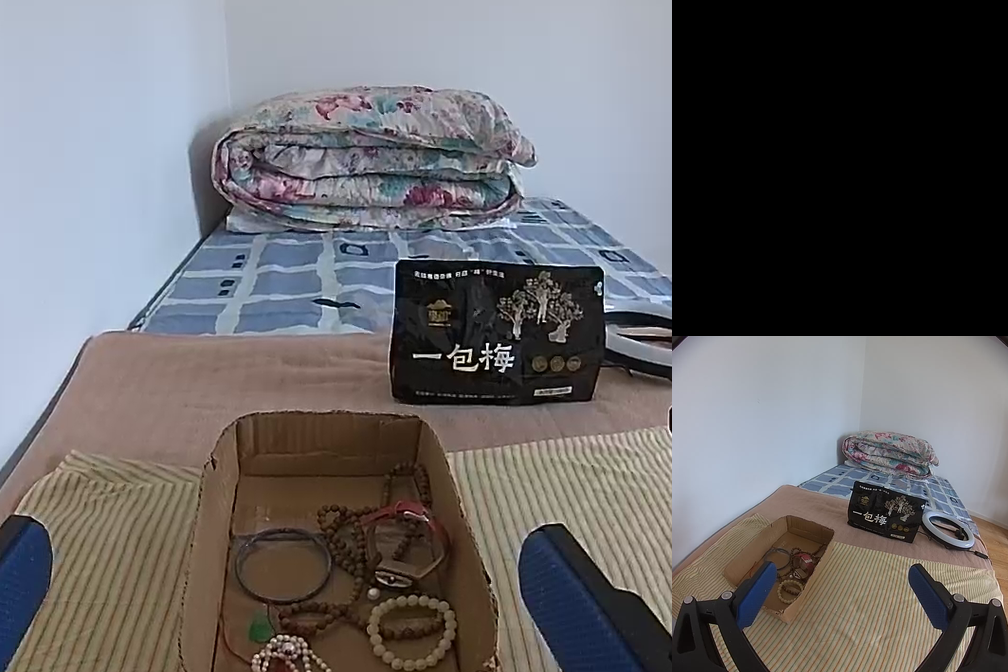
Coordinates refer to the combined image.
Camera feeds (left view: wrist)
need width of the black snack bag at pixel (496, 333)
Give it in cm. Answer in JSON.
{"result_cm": 15.0}

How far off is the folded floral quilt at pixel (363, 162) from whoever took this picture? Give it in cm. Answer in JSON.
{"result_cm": 126.6}

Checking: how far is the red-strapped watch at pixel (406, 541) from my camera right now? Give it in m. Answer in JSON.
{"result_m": 0.418}

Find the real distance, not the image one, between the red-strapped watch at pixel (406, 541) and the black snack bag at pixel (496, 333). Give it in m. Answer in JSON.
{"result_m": 0.271}

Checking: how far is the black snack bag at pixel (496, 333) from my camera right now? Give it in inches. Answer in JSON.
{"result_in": 23.1}

